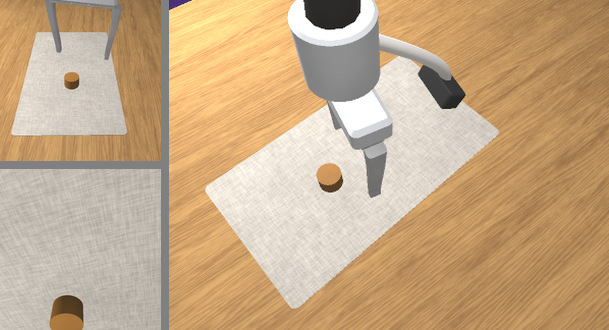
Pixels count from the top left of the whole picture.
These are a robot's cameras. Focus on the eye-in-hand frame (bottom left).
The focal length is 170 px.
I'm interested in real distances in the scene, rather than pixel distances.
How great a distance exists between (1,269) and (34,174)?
9.7cm

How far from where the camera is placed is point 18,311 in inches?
7.56

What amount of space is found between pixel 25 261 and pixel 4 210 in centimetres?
5.1

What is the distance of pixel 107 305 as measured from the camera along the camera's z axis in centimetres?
18.8

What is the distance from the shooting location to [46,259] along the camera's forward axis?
0.516ft

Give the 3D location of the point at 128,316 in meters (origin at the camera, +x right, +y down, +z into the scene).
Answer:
(0.056, 0.079, 0.196)

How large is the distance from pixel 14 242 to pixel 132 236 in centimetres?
10.6

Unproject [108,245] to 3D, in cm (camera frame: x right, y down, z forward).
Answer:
(2.5, -0.4, 15.0)

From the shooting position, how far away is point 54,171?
12.1cm

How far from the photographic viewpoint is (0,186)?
0.126 meters

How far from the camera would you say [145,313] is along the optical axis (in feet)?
0.636

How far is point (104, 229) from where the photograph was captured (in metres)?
0.143

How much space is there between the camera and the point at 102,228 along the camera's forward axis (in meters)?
0.142

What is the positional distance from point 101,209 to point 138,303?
0.117 metres

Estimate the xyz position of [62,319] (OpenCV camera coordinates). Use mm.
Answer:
(-18, 68, 162)

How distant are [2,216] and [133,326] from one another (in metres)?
0.191

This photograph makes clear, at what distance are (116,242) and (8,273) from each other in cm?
11.0

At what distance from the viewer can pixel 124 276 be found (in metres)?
0.167
